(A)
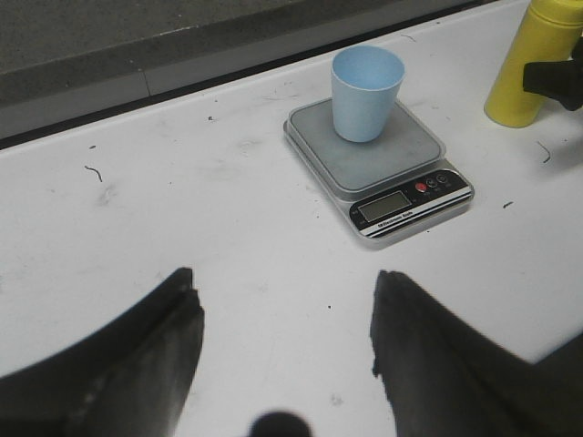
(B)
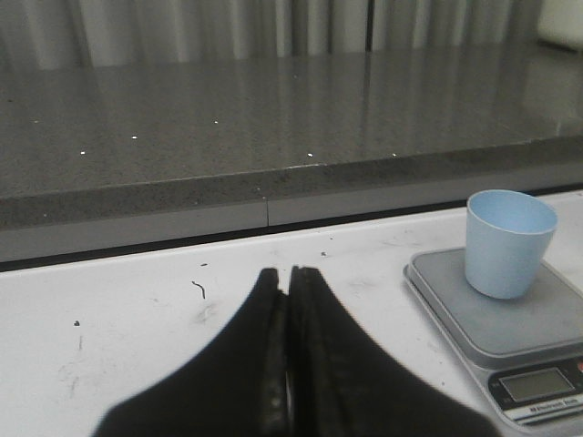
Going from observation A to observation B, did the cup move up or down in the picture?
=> down
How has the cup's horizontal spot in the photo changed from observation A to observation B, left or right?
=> right
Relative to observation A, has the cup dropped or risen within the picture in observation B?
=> dropped
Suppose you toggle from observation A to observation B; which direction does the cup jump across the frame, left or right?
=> right
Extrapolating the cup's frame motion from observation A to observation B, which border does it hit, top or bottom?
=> bottom
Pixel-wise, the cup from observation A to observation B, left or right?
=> right
